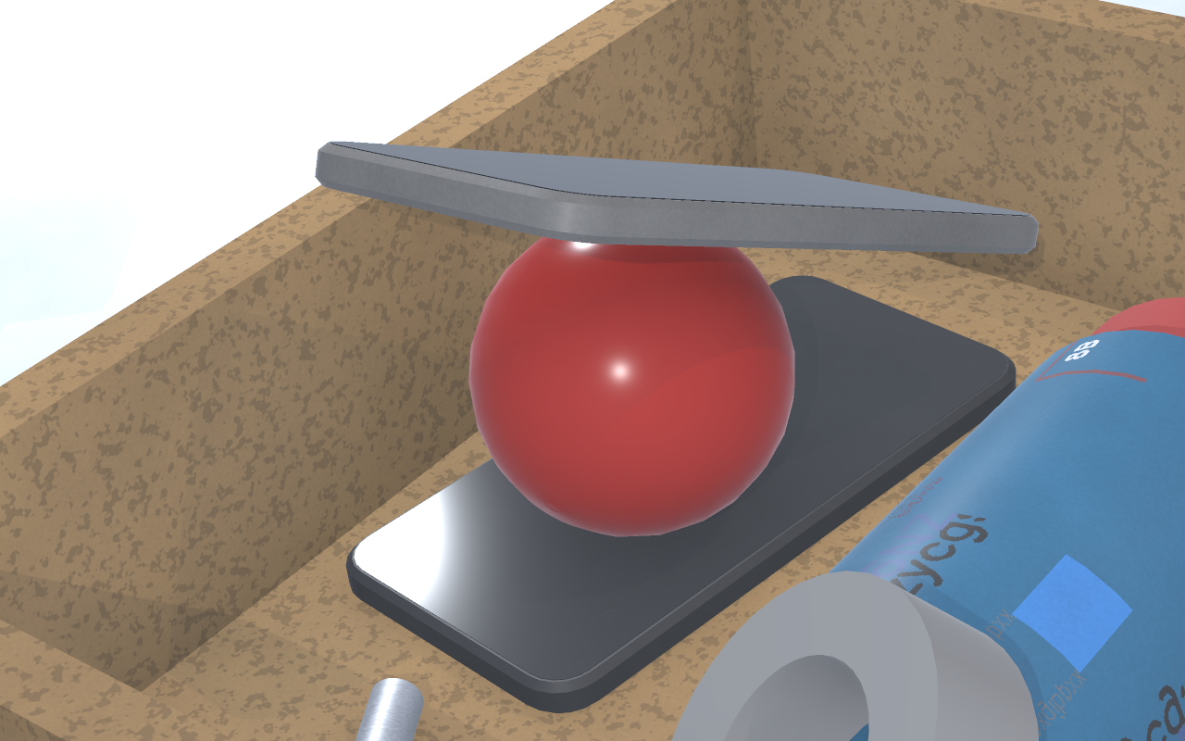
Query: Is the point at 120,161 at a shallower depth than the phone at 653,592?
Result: No
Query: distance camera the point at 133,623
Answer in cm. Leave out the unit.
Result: 45.9
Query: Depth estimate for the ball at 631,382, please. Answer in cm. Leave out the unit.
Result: 43.8
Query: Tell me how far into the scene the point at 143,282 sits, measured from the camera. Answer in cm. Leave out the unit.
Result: 61.3
